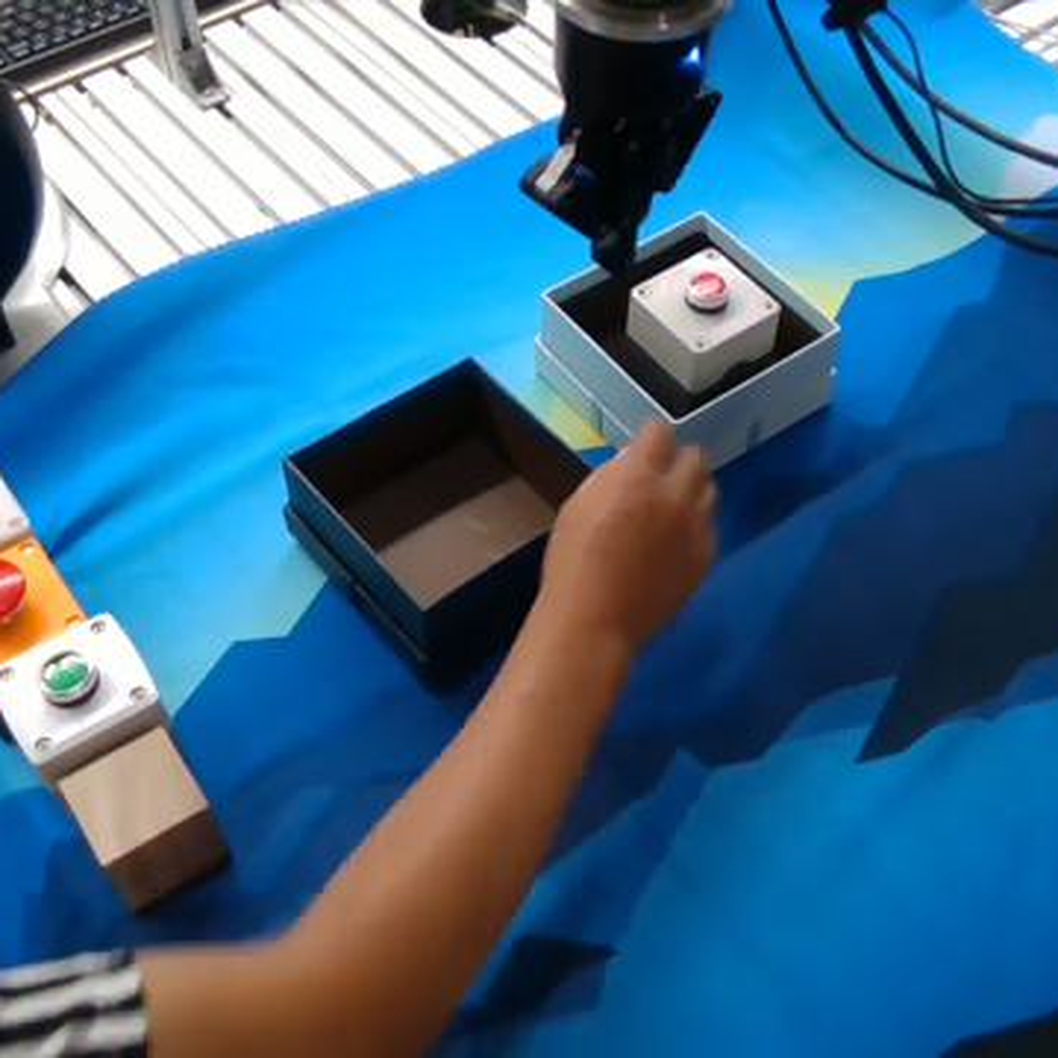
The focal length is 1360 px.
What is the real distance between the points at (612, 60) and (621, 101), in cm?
2.2
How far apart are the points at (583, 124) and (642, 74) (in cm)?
4.2
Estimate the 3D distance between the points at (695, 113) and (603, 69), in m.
0.099
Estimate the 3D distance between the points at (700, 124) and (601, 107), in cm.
9.6
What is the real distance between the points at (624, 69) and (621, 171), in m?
0.071
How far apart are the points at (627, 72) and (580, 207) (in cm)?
8.1
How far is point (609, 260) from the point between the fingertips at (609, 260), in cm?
1.5
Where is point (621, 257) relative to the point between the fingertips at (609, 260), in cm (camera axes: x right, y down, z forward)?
0.6, 0.1, -1.6
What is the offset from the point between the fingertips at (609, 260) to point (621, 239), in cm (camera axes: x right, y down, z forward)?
0.6, -0.6, -2.8
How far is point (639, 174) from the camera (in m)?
0.709
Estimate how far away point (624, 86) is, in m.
0.626
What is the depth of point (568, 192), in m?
0.667
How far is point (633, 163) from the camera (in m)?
0.685
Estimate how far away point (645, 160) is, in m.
0.700
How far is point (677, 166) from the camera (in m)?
0.726
